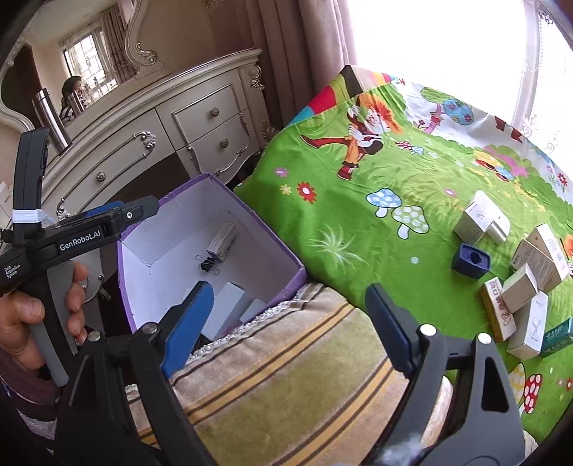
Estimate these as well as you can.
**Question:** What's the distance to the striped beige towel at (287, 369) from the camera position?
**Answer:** 0.130 m

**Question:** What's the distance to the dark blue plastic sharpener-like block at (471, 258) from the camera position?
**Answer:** 0.193 m

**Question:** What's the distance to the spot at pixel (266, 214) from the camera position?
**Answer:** 0.308 m

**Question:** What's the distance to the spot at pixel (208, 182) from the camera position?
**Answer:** 0.424 m

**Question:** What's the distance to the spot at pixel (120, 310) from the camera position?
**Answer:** 0.869 m

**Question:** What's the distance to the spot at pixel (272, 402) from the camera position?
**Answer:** 0.107 m

